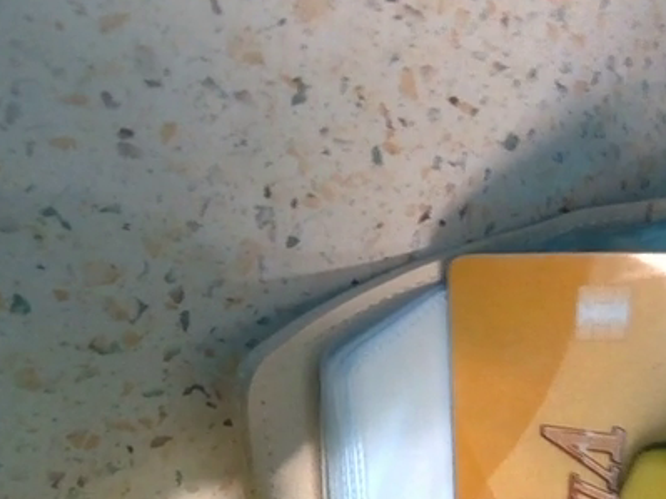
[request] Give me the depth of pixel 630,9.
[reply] 0.127 m
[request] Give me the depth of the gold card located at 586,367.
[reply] 0.113 m
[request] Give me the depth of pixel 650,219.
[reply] 0.136 m
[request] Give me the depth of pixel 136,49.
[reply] 0.079 m
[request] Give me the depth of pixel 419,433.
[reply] 0.118 m
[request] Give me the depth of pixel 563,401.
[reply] 0.117 m
